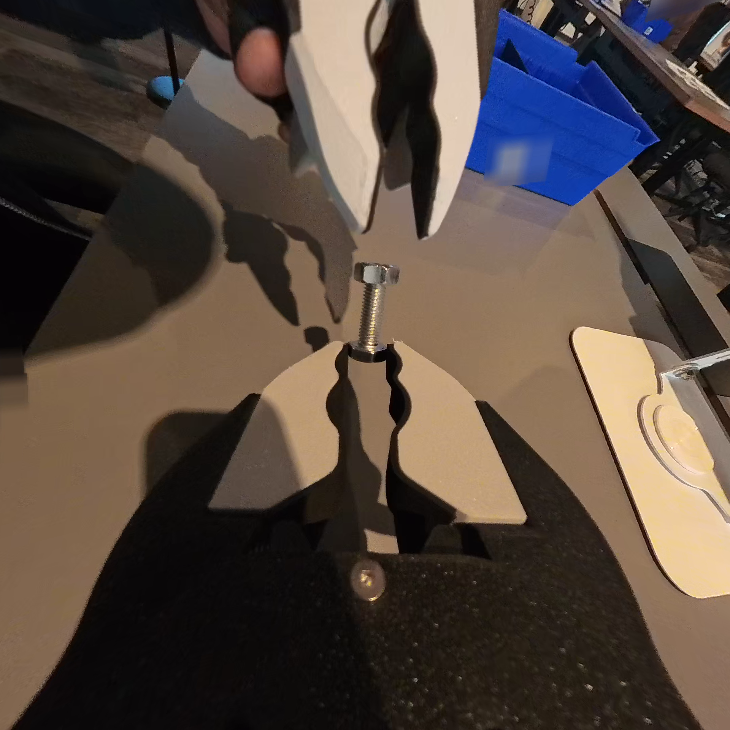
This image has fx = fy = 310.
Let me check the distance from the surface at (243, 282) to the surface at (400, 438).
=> The distance of the surface at (243, 282) from the surface at (400, 438) is about 18.0 centimeters.
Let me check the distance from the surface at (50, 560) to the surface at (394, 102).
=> The distance of the surface at (50, 560) from the surface at (394, 102) is about 23.9 centimeters.
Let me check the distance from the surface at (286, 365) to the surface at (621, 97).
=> The distance of the surface at (286, 365) from the surface at (621, 97) is about 57.0 centimeters.
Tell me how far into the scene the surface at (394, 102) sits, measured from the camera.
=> Seen from the camera, the surface at (394, 102) lies at a depth of 13.3 centimeters.
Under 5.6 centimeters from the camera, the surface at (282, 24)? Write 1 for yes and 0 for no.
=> 0
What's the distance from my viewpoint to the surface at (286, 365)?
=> The surface at (286, 365) sits 19.6 centimeters from the camera.
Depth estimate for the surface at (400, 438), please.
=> The camera is separated from the surface at (400, 438) by 8.1 centimeters.
